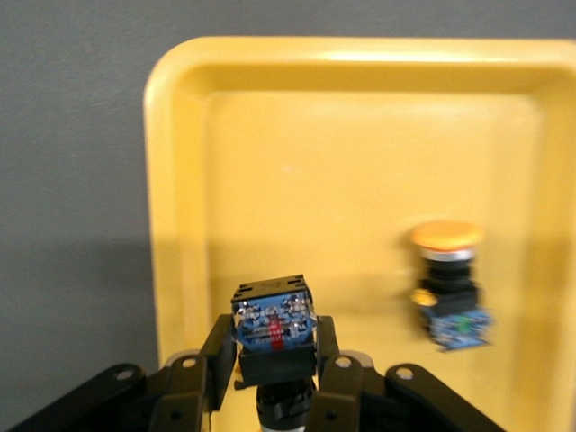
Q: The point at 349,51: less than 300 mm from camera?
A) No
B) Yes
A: B
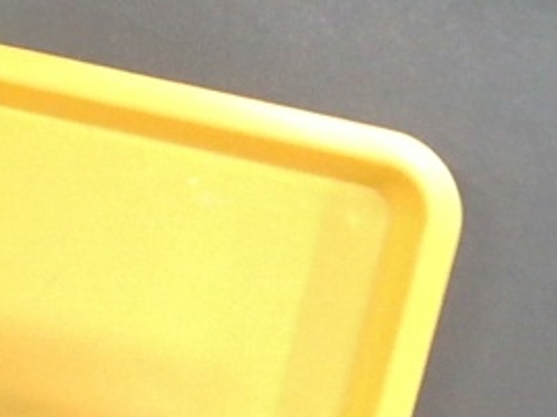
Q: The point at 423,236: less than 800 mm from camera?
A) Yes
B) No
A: A
